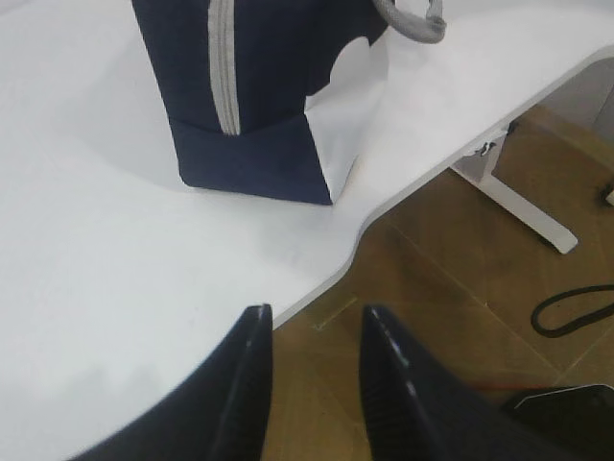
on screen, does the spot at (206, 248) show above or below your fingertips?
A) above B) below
A

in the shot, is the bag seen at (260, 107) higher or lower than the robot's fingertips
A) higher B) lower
A

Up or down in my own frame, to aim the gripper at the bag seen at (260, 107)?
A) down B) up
B

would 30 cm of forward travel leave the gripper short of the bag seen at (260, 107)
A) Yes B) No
B

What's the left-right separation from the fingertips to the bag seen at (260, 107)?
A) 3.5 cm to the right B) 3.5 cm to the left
B

